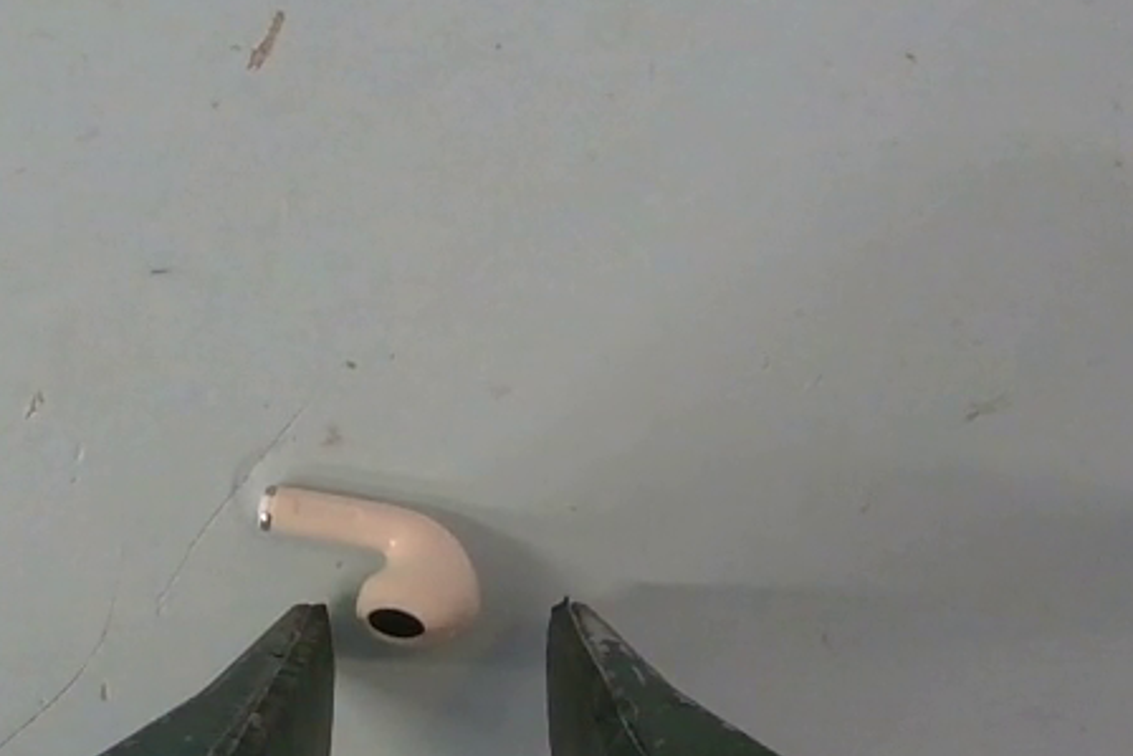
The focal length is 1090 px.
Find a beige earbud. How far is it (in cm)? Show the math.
Pixel: (421, 597)
Endpoints: (315, 492), (461, 628)
Apparent span = √((461 − 315)² + (628 − 492)²) = 200 px
Real span ≈ 2.7 cm
Depth = focal length × real span / apparent span = 1090 × 2.7 / 200 = 14.7 cm
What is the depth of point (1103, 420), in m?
0.155
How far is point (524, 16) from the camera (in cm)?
13.2
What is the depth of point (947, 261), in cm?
14.6
